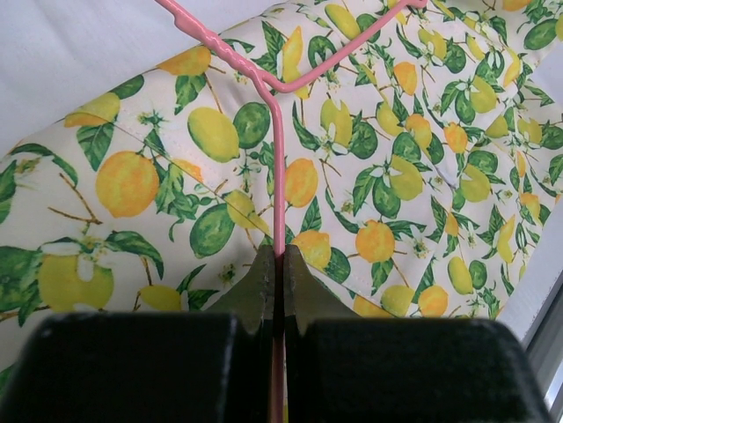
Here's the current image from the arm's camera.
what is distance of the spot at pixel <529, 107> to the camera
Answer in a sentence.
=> In this image, the depth of the spot at pixel <529, 107> is roughly 0.283 m.
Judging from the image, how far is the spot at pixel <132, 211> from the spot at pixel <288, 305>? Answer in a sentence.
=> In the real scene, the spot at pixel <132, 211> and the spot at pixel <288, 305> are separated by 0.060 m, point to point.
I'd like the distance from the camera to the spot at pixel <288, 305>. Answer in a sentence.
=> From where the picture was taken, the spot at pixel <288, 305> is about 0.084 m away.
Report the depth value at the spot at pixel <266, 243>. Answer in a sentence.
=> Relative to the camera, the spot at pixel <266, 243> sits at a depth of 0.131 m.
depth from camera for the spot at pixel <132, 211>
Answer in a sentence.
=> The z-distance from the camera to the spot at pixel <132, 211> is 0.108 m.
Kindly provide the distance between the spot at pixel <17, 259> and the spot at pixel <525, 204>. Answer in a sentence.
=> The straight-line distance between the spot at pixel <17, 259> and the spot at pixel <525, 204> is 0.292 m.
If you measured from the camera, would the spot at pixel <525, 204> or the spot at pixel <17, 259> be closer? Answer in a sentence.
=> In this photo, of the spot at pixel <525, 204> and the spot at pixel <17, 259>, the one closer to the camera is the spot at pixel <17, 259>.
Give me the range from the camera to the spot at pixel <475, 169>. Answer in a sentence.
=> Judging by eye, the spot at pixel <475, 169> is 0.223 m from the camera.
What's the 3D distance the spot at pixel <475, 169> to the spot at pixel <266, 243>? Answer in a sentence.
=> From the spot at pixel <475, 169> to the spot at pixel <266, 243> it is 0.165 m.
